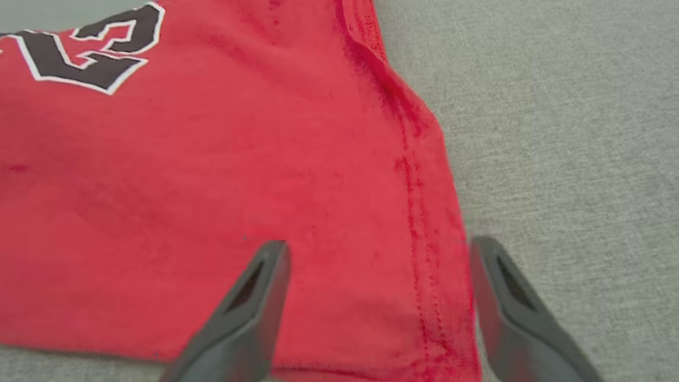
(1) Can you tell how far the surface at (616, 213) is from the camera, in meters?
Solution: 0.157 meters
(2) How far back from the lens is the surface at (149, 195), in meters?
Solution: 0.178 meters
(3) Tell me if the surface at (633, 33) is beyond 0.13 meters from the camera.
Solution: Yes
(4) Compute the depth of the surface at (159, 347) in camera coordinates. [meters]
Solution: 0.146 meters
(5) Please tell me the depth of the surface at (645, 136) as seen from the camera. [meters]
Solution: 0.180 meters
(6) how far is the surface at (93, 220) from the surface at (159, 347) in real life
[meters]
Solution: 0.063 meters
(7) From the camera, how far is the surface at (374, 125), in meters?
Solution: 0.200 meters
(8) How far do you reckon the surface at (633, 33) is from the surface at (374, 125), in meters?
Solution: 0.157 meters
